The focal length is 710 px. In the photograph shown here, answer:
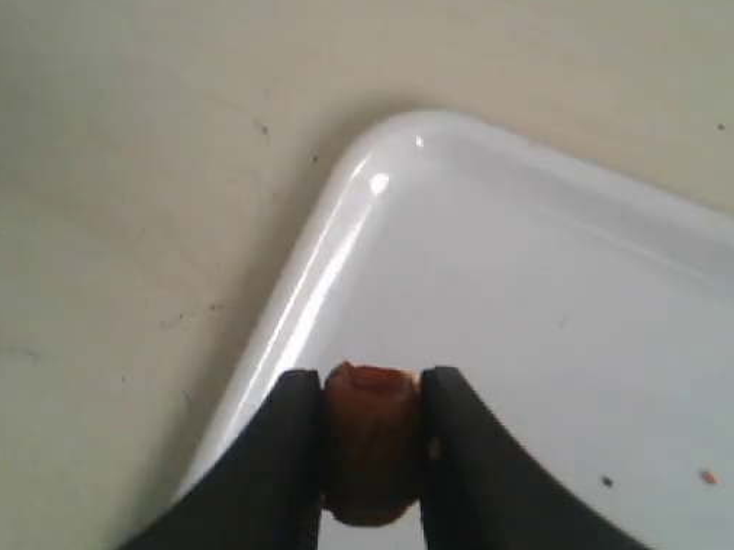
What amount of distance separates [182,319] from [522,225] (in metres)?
0.12

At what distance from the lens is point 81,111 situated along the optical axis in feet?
0.86

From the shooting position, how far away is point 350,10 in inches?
9.24

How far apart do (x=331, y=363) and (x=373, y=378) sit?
0.10 m

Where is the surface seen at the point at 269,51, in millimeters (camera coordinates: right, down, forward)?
(-34, -77, 242)

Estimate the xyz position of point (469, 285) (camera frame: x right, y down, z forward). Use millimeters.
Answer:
(30, 3, 209)

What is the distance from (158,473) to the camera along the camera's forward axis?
9.21 inches

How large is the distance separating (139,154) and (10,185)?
0.182 feet

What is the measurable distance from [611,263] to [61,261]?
185mm

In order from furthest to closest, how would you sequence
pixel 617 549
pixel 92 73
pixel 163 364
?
pixel 92 73, pixel 163 364, pixel 617 549

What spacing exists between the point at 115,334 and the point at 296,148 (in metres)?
0.09

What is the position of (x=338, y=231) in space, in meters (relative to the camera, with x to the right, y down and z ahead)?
(-0.009, -0.013, 0.218)

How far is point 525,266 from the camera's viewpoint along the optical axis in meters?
0.20

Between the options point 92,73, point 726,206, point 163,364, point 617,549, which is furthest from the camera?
point 92,73

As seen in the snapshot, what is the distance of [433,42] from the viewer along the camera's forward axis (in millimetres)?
225

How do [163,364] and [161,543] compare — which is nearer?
[161,543]

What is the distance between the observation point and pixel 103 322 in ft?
0.81

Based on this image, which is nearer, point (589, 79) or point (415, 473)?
point (415, 473)

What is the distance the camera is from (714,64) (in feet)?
0.65

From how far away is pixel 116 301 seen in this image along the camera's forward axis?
24.7 centimetres

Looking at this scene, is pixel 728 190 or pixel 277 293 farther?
pixel 277 293

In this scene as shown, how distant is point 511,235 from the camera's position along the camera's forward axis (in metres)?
0.21

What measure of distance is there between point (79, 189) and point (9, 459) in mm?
96
